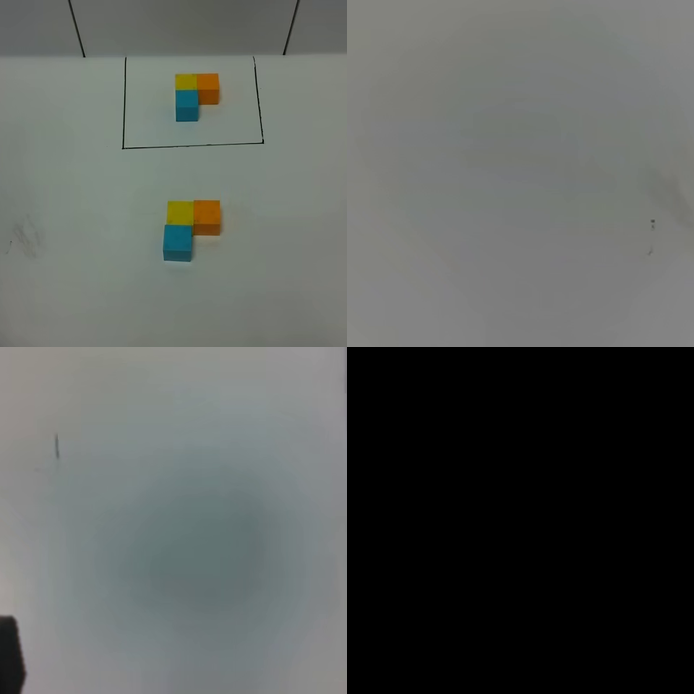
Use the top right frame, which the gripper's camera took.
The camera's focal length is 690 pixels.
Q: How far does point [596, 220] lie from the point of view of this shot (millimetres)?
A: Around 373 mm.
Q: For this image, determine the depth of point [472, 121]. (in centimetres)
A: Around 40.9 cm.
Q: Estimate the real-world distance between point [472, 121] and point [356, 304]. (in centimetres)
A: Around 12.4 cm.
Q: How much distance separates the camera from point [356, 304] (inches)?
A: Around 13.9 in.
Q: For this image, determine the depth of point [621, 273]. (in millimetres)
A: Around 357 mm.
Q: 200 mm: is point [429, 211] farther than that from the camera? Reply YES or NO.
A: YES.
